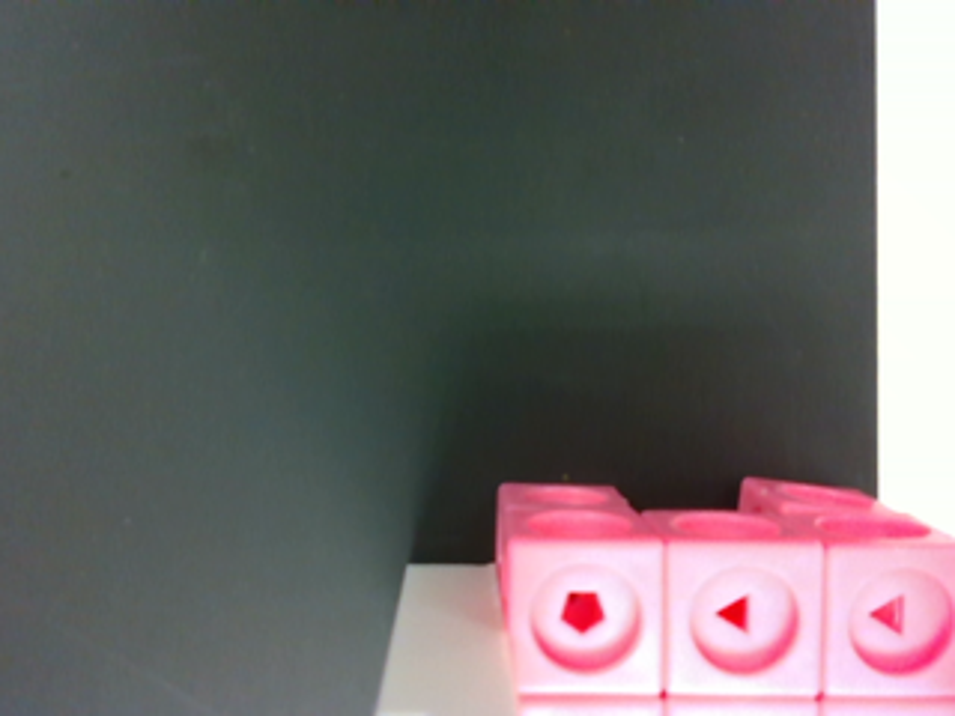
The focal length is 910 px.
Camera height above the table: 0.152 meters
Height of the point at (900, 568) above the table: 0.040 meters
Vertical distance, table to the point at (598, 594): 0.041 meters
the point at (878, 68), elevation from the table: 0.000 meters
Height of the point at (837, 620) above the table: 0.040 meters
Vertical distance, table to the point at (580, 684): 0.041 meters
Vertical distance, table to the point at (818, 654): 0.040 meters
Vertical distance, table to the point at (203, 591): 0.000 meters
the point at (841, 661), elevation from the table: 0.040 meters
